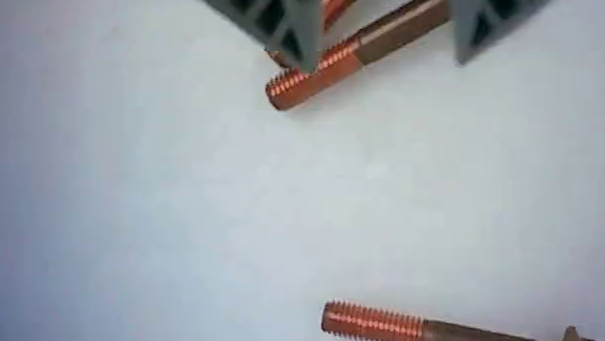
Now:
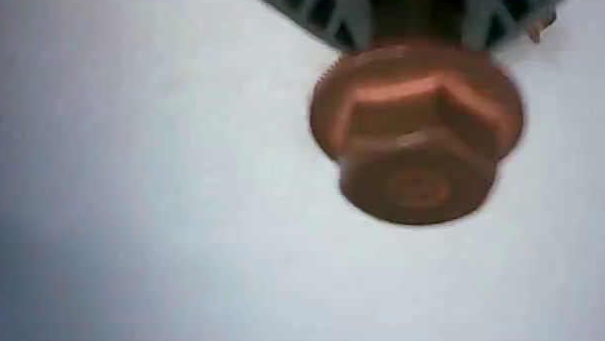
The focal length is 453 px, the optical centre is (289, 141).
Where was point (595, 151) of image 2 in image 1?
out of view
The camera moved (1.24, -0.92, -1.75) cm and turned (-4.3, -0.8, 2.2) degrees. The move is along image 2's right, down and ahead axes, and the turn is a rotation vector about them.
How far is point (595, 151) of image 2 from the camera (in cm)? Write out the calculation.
Same point in image 1: out of view, so can't triangulate
Depth ≈ 29.1 cm
